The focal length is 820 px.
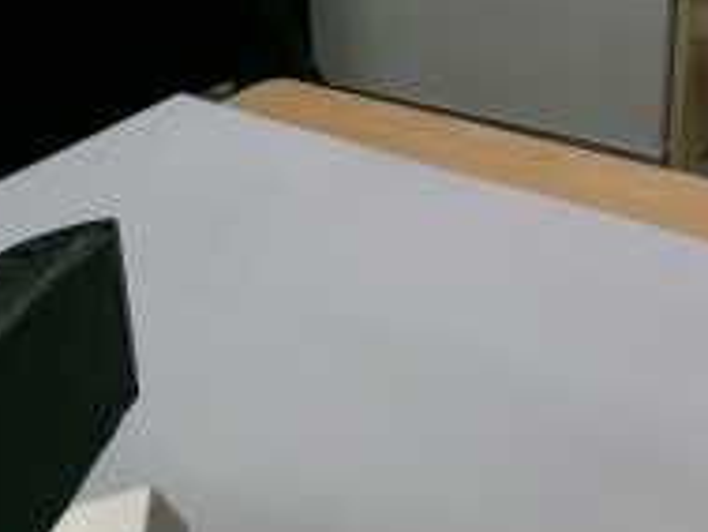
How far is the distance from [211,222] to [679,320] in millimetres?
271

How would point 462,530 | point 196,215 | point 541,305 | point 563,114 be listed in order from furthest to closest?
point 563,114 > point 196,215 > point 541,305 > point 462,530

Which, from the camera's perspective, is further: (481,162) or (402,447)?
(481,162)

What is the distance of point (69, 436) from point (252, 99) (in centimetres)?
63.2

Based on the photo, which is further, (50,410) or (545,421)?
(545,421)

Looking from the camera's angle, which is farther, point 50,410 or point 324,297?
point 324,297

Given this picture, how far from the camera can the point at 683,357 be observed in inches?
13.59

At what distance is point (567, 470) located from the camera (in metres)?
0.307

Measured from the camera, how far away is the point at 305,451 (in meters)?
0.336

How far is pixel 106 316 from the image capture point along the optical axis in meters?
0.087

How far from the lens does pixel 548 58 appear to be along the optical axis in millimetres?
1578

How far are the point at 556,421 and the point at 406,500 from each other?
6.9cm

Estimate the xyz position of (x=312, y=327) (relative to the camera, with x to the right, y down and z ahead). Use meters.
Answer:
(-0.019, 0.029, 0.401)

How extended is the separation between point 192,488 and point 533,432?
135 millimetres

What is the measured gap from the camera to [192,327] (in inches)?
16.24

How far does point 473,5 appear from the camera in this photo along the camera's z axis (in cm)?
161.9

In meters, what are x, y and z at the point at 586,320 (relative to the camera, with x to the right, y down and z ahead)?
(0.108, 0.025, 0.374)

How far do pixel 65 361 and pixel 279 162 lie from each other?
1.546 ft

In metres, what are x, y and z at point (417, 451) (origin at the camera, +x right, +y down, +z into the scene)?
(0.026, 0.072, 0.327)

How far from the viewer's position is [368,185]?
19.82 inches

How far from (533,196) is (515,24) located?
48.10 inches

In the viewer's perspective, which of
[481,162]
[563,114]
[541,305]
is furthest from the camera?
[563,114]

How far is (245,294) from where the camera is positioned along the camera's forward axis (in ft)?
1.409
